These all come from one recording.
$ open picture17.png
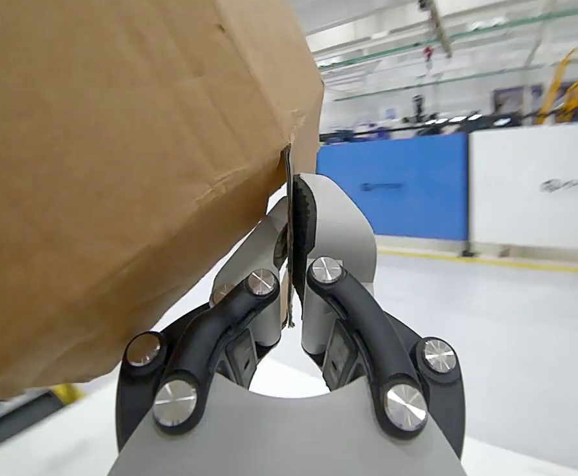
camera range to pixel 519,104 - 419 cm
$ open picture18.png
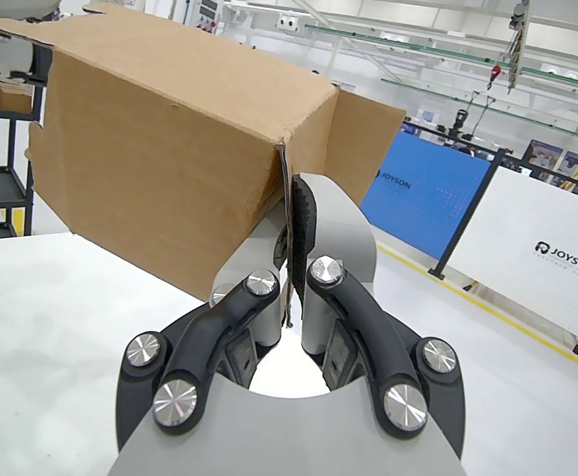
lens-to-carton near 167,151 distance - 11 cm
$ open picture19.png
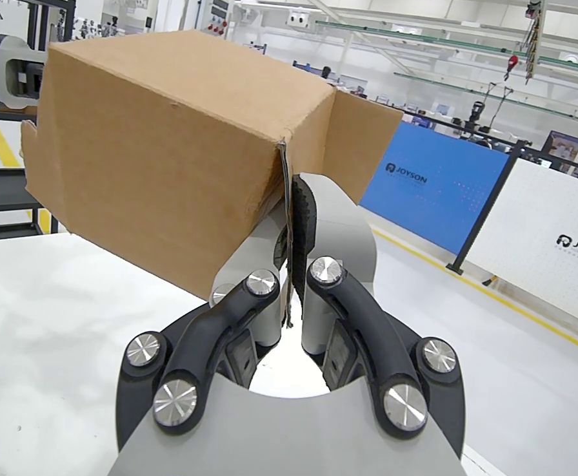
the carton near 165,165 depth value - 11 cm
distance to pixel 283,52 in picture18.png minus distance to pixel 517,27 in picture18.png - 200 cm
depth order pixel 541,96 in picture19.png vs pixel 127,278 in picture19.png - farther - pixel 541,96 in picture19.png
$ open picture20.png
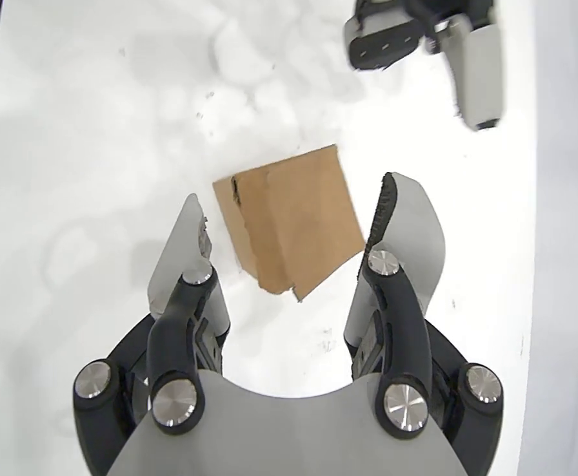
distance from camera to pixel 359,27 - 20 cm
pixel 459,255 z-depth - 37 cm
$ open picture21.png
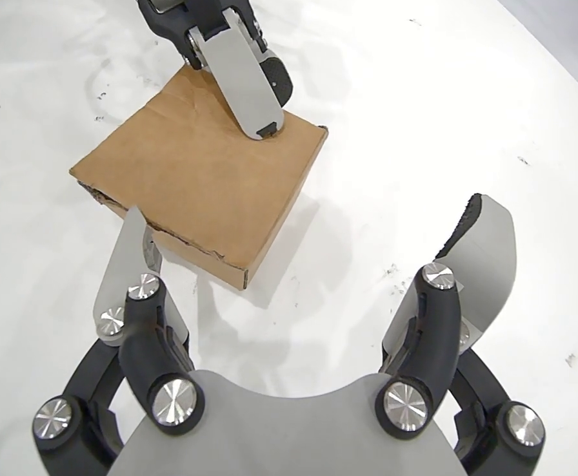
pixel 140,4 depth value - 13 cm
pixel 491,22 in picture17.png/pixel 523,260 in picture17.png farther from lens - pixel 491,22 in picture17.png
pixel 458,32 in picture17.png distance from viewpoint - 445 cm
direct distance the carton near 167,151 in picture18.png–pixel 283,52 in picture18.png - 627 cm
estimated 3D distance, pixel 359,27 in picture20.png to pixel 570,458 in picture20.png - 236 cm
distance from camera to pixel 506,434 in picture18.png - 136 cm
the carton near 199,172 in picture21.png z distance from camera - 14 cm
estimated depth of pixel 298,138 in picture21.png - 16 cm
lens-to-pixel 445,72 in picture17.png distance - 452 cm
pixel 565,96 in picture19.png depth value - 407 cm
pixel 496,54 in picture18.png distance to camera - 422 cm
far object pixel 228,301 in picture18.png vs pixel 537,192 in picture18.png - pixel 537,192 in picture18.png
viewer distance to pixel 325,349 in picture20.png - 32 cm
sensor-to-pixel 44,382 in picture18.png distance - 34 cm
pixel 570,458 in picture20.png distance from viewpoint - 161 cm
